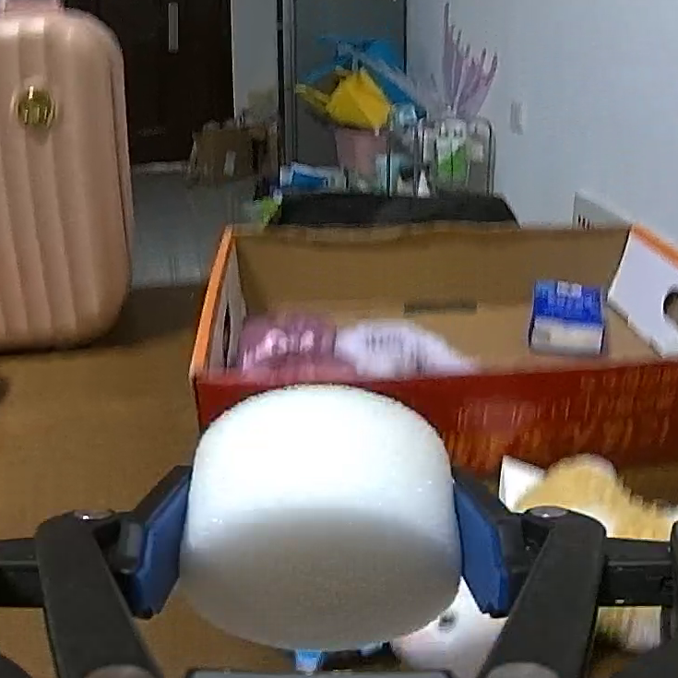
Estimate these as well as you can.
Give the pixel coordinates of a red cardboard box.
=> (512, 416)
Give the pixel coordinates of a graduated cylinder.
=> I don't see a graduated cylinder.
Any yellow-and-white plush in view? Write 1 for yes and 0 for no.
=> 1
Can you estimate how wide the white foam cylinder at (317, 509) actually is, in meters? A rough figure will do.
=> Somewhere near 0.05 meters.
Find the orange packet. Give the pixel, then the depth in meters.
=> I can't spot any orange packet.
